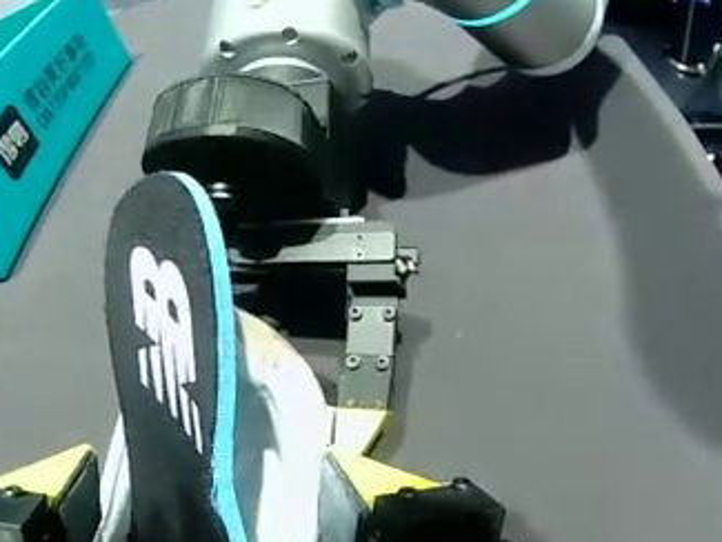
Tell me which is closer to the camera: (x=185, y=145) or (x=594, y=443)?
(x=185, y=145)

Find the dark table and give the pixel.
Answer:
[603, 329]

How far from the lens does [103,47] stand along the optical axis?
45.6cm

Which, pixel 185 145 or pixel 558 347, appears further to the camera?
pixel 558 347

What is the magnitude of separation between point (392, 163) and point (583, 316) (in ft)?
0.567

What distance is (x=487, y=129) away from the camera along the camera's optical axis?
353 mm

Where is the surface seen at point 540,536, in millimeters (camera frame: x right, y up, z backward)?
(94, -121, -187)

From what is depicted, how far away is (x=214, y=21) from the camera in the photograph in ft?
0.732

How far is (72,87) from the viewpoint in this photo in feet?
1.326

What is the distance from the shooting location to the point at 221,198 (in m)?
0.168

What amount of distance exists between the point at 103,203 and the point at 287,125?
0.278 metres

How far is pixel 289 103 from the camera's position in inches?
6.46

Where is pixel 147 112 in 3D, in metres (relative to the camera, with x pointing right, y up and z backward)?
(-0.216, 0.171, -0.438)

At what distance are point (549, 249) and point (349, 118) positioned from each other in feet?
0.484

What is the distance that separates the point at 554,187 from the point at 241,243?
0.228 metres

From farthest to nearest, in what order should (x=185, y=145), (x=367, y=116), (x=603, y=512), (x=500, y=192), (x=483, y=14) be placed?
(x=367, y=116), (x=500, y=192), (x=483, y=14), (x=603, y=512), (x=185, y=145)

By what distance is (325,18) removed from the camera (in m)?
0.215

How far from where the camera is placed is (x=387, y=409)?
0.182 m
